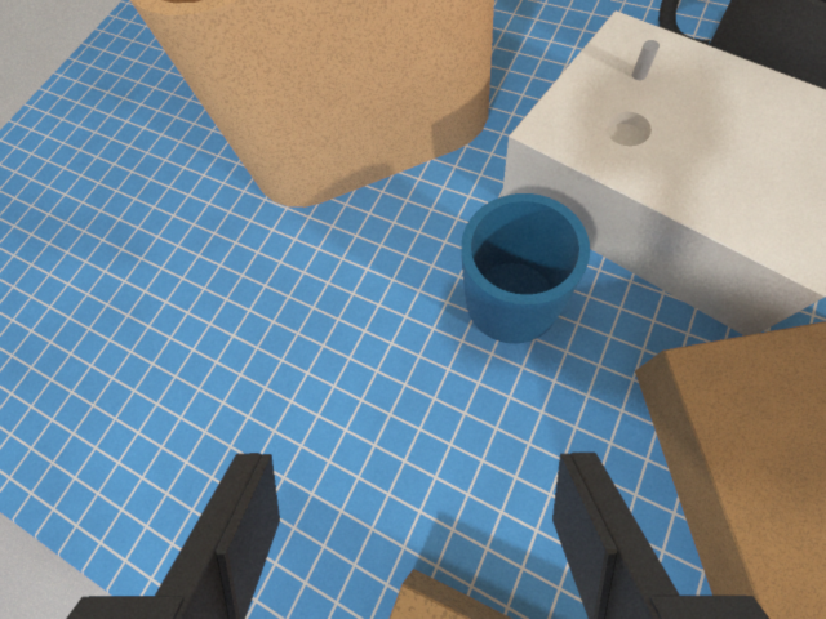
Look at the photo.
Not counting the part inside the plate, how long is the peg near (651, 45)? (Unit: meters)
approximately 0.02 m
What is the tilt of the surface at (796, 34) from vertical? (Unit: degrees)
approximately 1 deg
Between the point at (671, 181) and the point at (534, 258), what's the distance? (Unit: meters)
approximately 0.08 m
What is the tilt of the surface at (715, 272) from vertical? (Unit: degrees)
approximately 0 deg
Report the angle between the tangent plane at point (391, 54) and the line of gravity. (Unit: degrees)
approximately 0 deg
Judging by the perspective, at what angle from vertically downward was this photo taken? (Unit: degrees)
approximately 22 deg
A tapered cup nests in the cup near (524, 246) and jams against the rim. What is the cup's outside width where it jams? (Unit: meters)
approximately 0.05 m
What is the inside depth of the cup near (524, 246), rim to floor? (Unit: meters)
approximately 0.06 m
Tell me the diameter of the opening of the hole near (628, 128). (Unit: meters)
approximately 0.02 m
